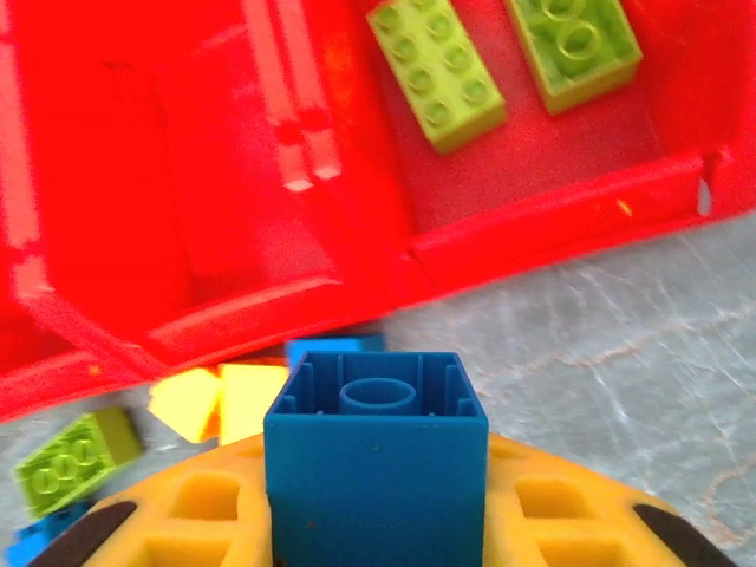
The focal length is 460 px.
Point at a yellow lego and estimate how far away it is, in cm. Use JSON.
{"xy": [251, 389], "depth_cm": 19.2}
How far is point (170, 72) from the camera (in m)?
0.25
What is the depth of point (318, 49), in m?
0.14
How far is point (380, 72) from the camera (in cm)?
21.0
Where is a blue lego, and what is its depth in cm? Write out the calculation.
Location: (376, 436)
Opposite edges: (265, 459), (486, 459)
Apparent size = 486 − 265 = 221 px
Actual size ≈ 3.0 cm
Depth = focal length × actual size / apparent size = 460 × 3.0 / 221 = 6.2 cm
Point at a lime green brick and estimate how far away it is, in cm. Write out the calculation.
Location: (447, 85)
Opposite edges: (400, 86), (474, 46)
Apparent size = √((474 − 400)² + (86 − 46)²) = 84 px
Actual size ≈ 3.2 cm
Depth = focal length × actual size / apparent size = 460 × 3.2 / 84 = 17.5 cm
